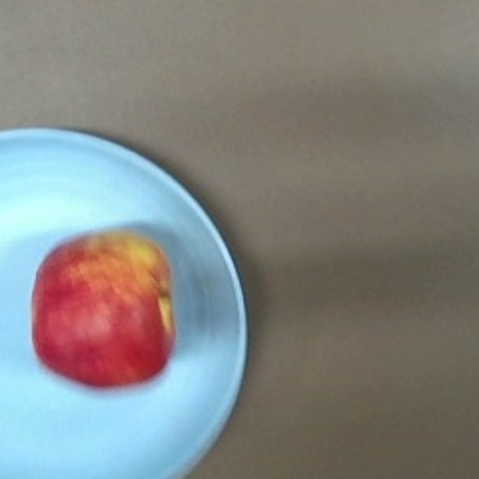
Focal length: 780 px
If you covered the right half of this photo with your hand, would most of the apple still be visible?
yes
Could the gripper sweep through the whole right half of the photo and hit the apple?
no
